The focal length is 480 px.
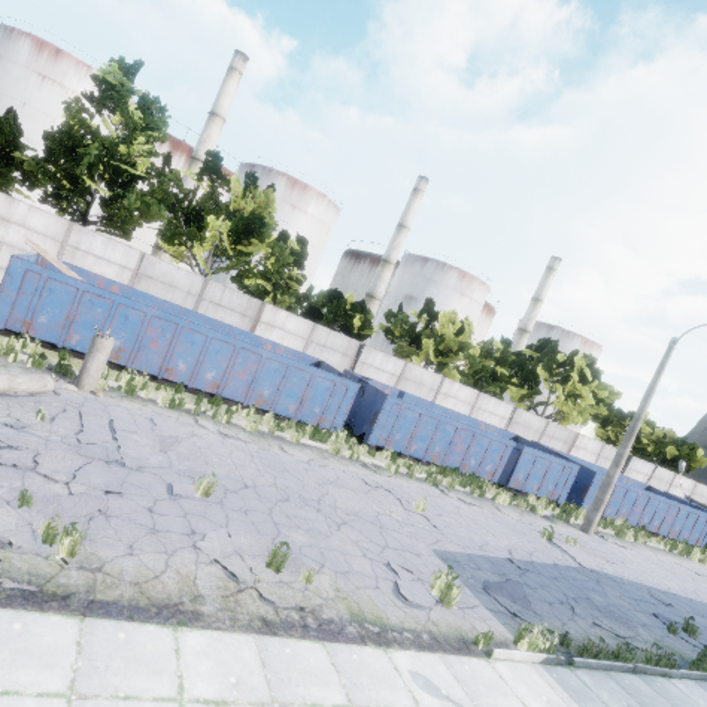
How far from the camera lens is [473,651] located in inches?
304

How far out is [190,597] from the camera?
6.04 metres

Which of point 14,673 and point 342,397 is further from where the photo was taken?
point 342,397

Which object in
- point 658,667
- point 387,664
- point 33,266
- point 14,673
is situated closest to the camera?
point 14,673

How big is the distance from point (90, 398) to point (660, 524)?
29791mm

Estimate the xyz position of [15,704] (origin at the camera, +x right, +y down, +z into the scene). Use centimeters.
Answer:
(-282, 292, 384)

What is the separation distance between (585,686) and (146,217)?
79.9ft

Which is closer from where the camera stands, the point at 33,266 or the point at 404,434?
the point at 33,266

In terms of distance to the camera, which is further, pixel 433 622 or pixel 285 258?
pixel 285 258

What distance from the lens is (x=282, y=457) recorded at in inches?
524

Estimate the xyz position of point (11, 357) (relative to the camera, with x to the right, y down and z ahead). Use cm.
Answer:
(-855, 10, 1153)

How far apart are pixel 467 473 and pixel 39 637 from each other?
17.4 m

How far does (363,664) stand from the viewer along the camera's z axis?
6.24m

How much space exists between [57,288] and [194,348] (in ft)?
14.0

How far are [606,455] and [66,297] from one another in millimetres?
35521

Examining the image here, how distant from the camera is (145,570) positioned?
6.16m

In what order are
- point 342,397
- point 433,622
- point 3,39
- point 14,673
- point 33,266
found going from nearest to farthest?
1. point 14,673
2. point 433,622
3. point 33,266
4. point 342,397
5. point 3,39

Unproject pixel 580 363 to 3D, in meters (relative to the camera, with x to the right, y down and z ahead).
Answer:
(16.66, 0.73, 35.95)

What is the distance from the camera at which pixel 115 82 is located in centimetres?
2142

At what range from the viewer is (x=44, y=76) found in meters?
41.0

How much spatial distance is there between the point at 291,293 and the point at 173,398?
18.8 metres

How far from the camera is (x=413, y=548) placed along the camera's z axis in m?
10.9

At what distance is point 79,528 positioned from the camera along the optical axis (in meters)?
5.89
